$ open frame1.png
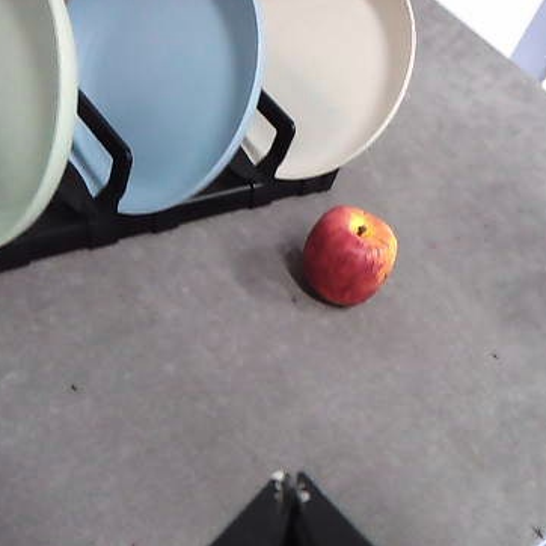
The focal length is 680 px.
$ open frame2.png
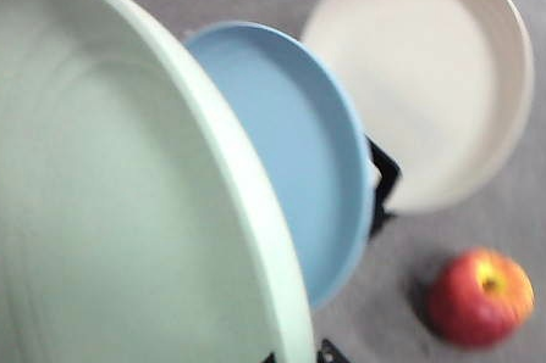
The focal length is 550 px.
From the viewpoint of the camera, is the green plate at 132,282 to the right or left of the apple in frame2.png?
left
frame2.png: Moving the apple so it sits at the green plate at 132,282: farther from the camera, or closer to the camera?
closer
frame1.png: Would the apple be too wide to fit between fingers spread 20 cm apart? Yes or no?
no
